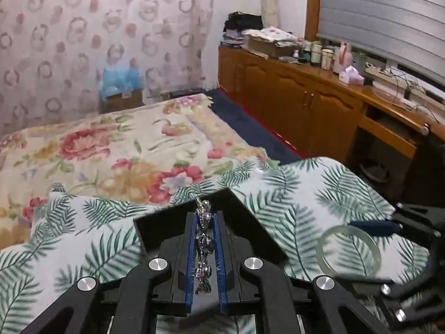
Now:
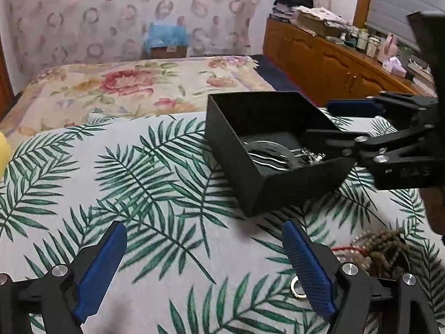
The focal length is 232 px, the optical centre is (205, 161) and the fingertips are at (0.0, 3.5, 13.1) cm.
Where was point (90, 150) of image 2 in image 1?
[47, 271]
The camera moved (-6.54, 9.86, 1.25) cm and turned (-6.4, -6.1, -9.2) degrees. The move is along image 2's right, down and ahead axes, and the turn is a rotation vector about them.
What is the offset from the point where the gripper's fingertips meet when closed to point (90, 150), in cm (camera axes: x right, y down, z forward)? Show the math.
Match in image 1: (47, 271)
Lens distortion: too large to triangulate
Depth: about 25.0 cm
Right of the camera: about -13.5 cm
Down from the camera: about -1.3 cm
Offset = (right, down, depth) - fingertips = (-13.5, -1.3, 25.0) - (0.0, 3.5, 13.1) = (-13.5, -4.8, 11.9) cm
Between the fingers? no
